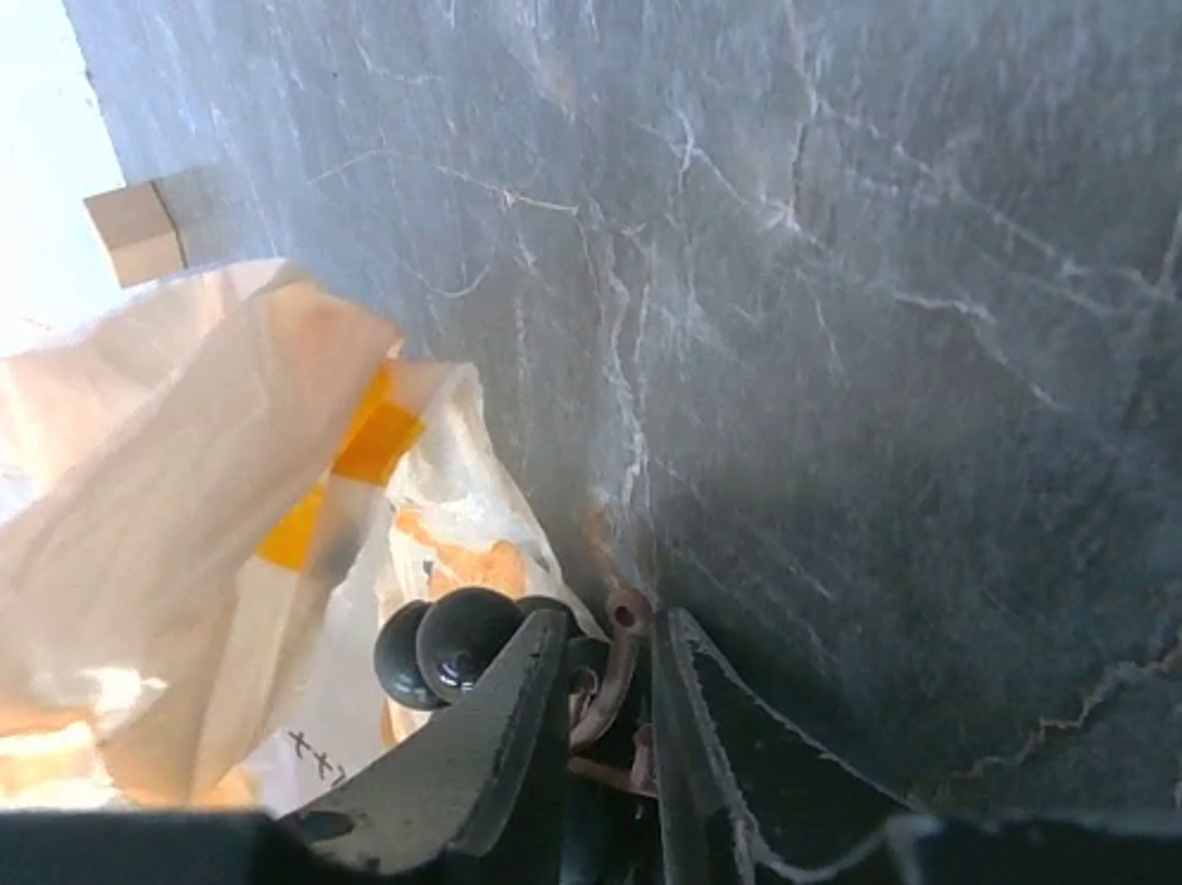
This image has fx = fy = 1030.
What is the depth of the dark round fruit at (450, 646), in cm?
16.9
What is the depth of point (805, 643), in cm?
12.1
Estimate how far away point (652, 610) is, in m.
0.157
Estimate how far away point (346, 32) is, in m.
0.170
